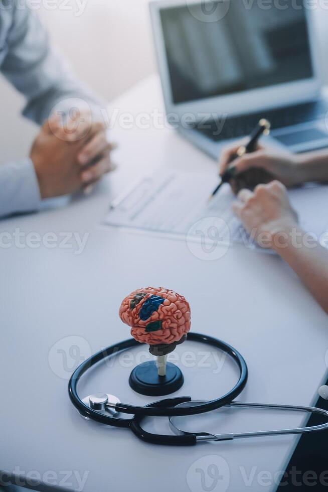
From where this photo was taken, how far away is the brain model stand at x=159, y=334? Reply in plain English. Estimated at 0.852 metres.
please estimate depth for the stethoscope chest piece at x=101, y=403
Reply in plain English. Roughly 0.873 metres from the viewpoint.
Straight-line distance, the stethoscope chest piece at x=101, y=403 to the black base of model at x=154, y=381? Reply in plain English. 0.067 metres or so.
